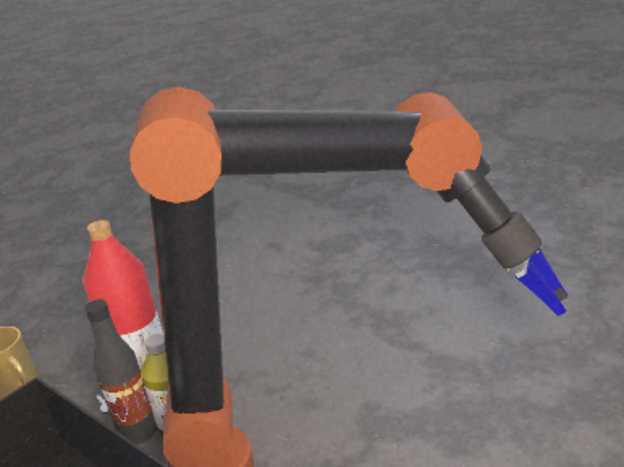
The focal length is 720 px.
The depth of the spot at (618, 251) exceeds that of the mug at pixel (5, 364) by twenty centimetres.
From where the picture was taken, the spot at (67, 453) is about one hundred three centimetres away.
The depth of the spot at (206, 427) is eighty-eight centimetres.
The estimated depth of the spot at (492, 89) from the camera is two hundred sixteen centimetres.
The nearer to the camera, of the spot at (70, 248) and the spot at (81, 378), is the spot at (81, 378).
